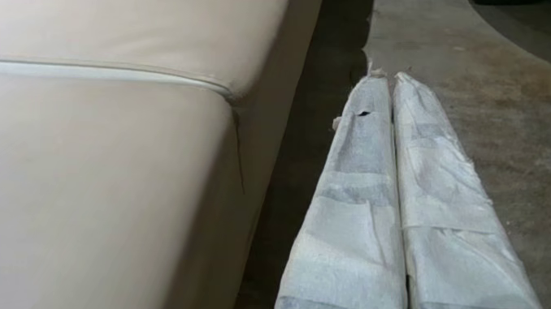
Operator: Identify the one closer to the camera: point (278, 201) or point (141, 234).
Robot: Point (141, 234).
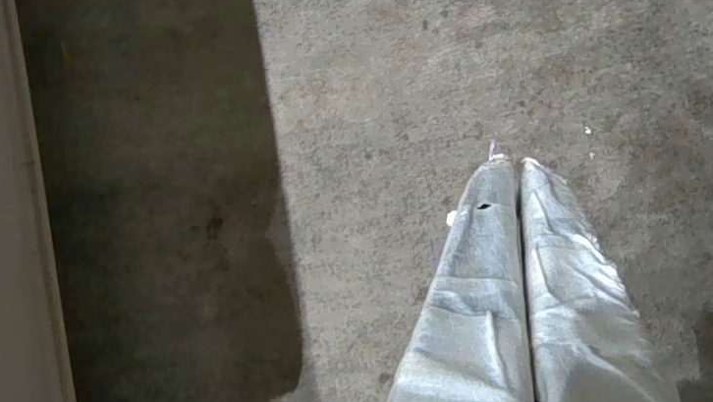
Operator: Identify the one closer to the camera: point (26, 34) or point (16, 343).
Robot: Point (16, 343).
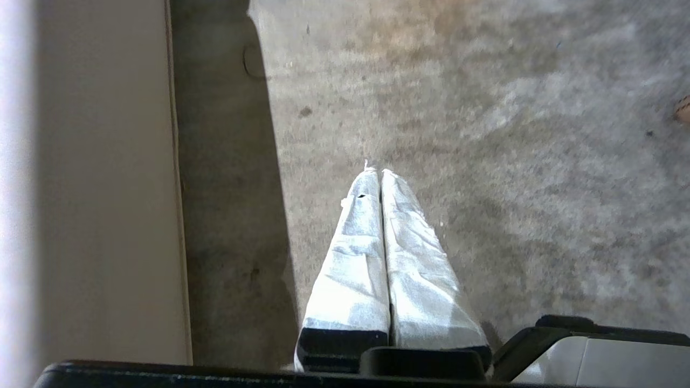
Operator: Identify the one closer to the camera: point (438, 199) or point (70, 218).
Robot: Point (70, 218).
